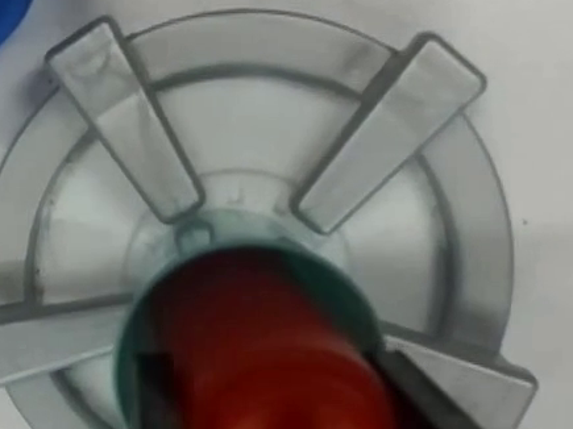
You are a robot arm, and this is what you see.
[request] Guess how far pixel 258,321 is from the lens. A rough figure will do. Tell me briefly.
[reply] Its depth is about 161 mm.
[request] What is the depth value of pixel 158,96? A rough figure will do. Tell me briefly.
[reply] I'd estimate 240 mm.
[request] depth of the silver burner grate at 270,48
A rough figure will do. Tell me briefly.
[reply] Approximately 238 mm.
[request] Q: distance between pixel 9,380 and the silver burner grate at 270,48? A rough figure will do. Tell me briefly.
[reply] It's about 102 mm.
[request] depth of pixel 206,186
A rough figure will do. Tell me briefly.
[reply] Somewhere near 243 mm.
